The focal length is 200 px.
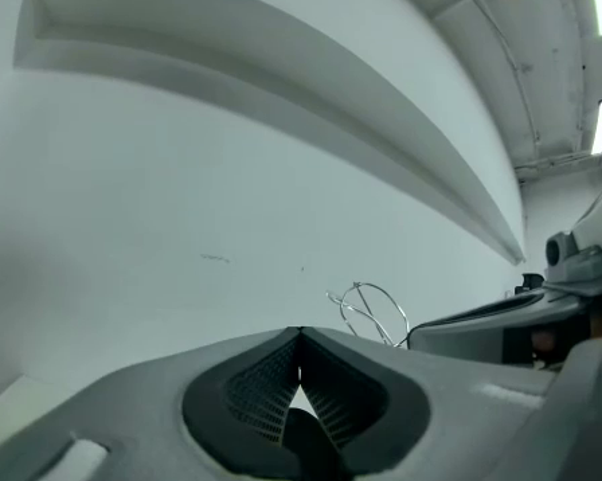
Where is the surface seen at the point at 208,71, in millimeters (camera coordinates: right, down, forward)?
(-196, -352, 326)

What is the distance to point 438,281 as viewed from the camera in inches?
28.56

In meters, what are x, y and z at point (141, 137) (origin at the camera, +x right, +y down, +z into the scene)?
(-0.277, -0.174, 0.273)

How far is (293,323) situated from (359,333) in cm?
20.0

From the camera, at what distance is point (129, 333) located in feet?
0.84

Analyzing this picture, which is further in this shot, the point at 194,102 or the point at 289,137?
the point at 289,137

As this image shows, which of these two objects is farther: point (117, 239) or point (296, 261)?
point (296, 261)

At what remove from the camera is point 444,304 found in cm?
75.5

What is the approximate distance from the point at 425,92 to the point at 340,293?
0.59m

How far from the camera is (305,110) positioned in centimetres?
44.0

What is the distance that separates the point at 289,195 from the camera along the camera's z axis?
41.1cm

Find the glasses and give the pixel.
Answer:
(372, 308)

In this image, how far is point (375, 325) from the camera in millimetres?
522

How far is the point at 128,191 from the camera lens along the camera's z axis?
0.872 feet

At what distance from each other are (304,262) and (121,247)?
0.33m

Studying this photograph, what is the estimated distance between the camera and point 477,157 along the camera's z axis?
642 mm

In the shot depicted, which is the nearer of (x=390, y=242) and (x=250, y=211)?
(x=250, y=211)

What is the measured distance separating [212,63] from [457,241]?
1.17 meters
